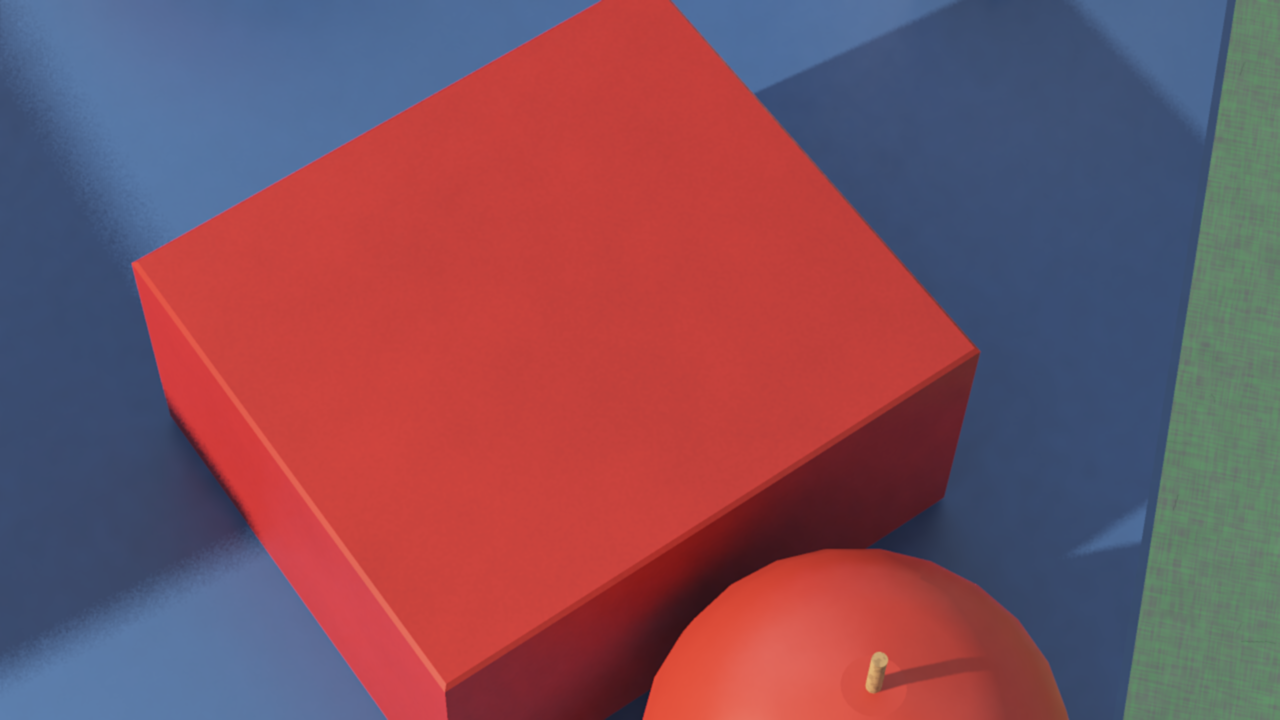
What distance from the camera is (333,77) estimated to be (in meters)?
0.58

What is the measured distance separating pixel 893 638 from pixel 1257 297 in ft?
3.79

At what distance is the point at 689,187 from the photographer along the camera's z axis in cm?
50.2

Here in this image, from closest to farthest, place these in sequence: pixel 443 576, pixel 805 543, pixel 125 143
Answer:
pixel 443 576 < pixel 805 543 < pixel 125 143

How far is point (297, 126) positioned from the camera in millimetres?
575

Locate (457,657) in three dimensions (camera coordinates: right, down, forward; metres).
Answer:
(-0.029, 0.048, 0.457)

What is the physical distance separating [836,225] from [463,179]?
6.6 centimetres

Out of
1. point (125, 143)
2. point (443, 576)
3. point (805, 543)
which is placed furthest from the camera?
point (125, 143)

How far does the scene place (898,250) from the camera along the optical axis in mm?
563

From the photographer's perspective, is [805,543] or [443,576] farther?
[805,543]

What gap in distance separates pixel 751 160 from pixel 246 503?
0.364ft

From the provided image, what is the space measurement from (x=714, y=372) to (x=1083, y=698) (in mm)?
96

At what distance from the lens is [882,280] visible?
0.49m

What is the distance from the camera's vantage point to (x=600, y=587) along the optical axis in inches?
18.26

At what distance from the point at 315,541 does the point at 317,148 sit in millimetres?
117

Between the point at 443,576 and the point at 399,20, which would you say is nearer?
the point at 443,576

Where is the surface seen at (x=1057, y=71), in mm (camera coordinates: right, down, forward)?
(86, -59, 586)

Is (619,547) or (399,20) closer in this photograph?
(619,547)

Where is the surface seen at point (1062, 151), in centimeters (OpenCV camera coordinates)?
(8.5, -4.2, 57.6)

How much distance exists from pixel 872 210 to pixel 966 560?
78mm

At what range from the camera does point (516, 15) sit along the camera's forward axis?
590 millimetres

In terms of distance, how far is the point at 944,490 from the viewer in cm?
53.3

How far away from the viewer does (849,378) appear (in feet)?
1.59
